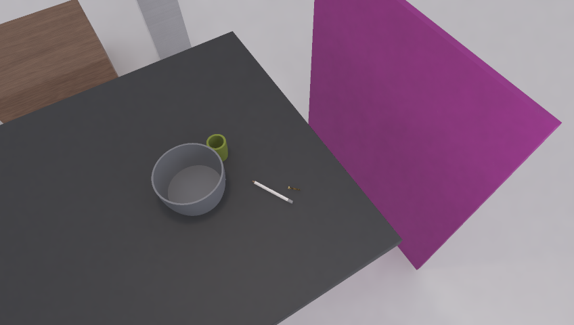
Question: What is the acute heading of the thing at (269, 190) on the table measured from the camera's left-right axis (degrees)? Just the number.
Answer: 31

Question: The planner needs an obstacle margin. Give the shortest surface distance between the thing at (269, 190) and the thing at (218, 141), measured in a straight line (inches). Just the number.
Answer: 4

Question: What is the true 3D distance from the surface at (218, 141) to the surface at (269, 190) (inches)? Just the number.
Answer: 7

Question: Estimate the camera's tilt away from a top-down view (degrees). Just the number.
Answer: 32

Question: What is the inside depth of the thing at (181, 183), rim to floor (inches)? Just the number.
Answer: 3

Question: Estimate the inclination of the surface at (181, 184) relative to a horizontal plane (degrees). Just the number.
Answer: 0

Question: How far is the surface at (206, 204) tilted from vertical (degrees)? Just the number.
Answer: 5

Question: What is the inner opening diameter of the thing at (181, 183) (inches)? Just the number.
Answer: 6

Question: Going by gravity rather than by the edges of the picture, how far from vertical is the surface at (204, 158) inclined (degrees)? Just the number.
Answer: 10

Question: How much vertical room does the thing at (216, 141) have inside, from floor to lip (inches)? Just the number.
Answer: 2

